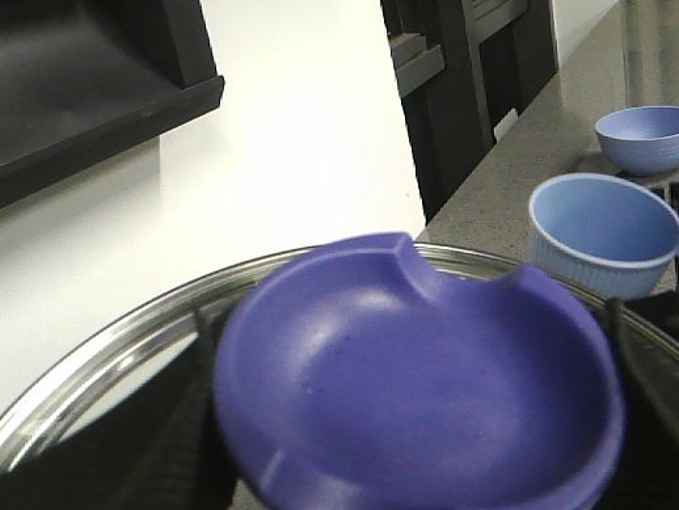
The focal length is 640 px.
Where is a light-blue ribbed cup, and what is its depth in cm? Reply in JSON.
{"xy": [604, 234], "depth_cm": 40.6}
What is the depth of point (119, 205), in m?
0.459
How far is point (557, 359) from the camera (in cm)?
8.9
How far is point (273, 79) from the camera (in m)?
0.601
